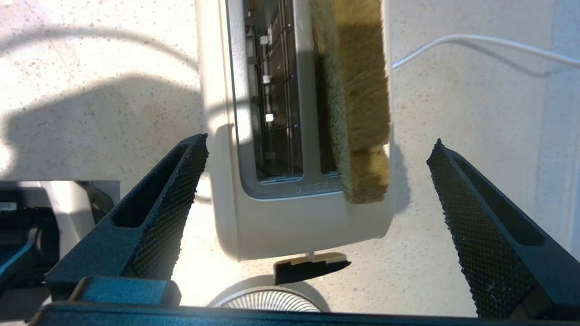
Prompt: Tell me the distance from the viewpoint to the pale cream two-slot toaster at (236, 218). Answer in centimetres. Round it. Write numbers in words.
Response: Eighteen centimetres.

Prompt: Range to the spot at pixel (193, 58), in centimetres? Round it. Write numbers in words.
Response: Thirty-two centimetres.

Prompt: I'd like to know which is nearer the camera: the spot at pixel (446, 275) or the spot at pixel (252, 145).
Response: The spot at pixel (252, 145).

